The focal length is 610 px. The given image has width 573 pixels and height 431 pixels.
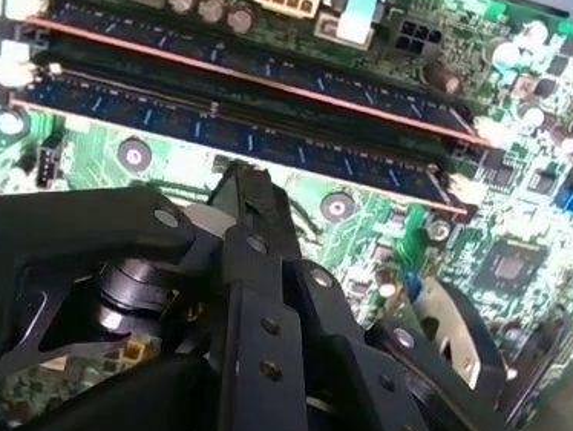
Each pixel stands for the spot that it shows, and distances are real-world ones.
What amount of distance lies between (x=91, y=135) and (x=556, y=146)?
16.0cm

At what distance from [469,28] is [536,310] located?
118 millimetres

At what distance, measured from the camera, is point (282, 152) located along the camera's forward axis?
183 mm

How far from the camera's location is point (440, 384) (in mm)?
109

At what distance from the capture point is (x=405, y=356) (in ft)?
0.37

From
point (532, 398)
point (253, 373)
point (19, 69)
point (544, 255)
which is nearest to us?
point (253, 373)

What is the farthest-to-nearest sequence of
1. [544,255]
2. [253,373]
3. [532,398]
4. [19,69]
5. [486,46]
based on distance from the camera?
[532,398], [544,255], [486,46], [19,69], [253,373]

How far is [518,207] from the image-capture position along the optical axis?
0.23m

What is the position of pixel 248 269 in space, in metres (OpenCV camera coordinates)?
(-0.007, 0.010, 0.109)

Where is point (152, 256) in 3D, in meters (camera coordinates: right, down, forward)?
(-0.023, 0.007, 0.103)

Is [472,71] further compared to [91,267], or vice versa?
[472,71]

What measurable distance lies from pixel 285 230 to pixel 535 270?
0.14m

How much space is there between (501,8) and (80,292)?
0.514ft

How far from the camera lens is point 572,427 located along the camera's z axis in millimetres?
257

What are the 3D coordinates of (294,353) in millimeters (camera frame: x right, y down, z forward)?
(1, 20, 89)

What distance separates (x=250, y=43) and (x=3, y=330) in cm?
14.2

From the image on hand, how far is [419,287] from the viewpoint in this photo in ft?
0.73

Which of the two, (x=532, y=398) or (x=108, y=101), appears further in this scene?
(x=532, y=398)

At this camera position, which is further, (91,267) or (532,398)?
(532,398)

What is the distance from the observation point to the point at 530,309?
0.815 ft

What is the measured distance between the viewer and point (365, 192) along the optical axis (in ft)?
0.72

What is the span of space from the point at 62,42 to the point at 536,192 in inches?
6.69

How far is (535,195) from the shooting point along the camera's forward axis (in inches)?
8.84
